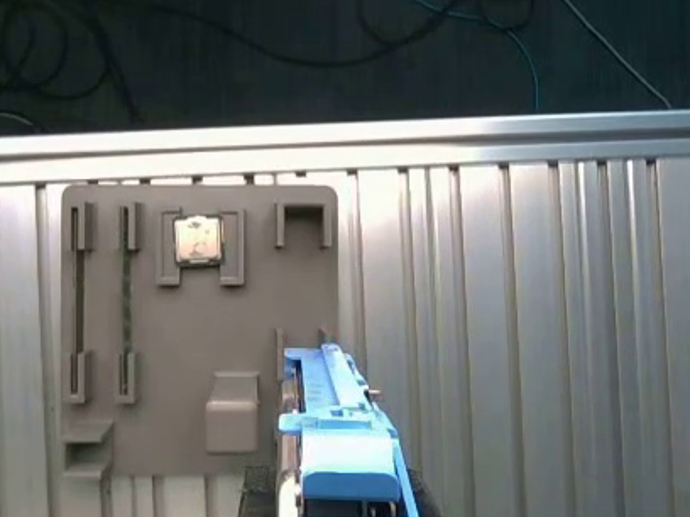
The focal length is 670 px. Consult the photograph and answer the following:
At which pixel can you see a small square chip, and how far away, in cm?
(198, 242), 48.3 cm

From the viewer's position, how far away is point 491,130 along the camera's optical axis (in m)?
0.529

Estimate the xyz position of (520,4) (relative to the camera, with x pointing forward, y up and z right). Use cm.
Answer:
(138.4, 52.0, 35.6)

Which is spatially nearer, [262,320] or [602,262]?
[262,320]

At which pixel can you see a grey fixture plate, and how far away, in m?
(195, 387), 0.494 m

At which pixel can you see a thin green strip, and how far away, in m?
(127, 303), 0.485 m

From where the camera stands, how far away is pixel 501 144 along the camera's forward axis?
0.532 metres

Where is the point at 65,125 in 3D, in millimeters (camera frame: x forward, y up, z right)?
(1291, 266, -561)

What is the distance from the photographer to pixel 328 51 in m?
1.346

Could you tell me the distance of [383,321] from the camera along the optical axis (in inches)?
20.49

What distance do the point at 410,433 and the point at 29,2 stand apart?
3.970 feet

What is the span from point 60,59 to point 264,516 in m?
1.363

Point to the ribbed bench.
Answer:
(558, 369)

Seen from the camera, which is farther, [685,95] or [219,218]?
[685,95]

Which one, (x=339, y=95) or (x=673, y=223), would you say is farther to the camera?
(x=339, y=95)

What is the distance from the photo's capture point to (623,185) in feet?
1.777

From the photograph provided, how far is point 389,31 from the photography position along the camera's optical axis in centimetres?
135.9

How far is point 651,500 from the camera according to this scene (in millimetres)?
541

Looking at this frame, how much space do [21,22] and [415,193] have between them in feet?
3.664

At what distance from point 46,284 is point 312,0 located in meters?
1.019

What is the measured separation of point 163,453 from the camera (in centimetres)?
49.3
